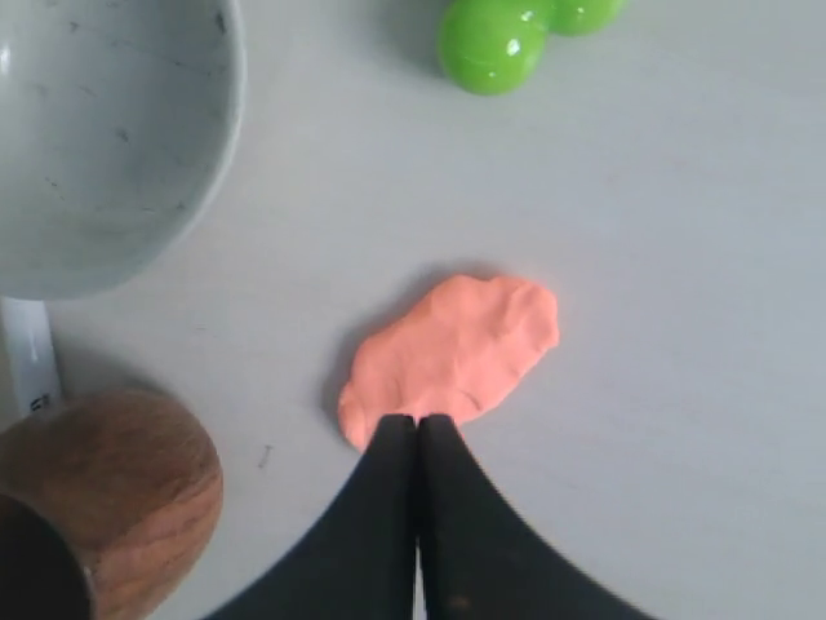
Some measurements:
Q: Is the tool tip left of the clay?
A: Yes.
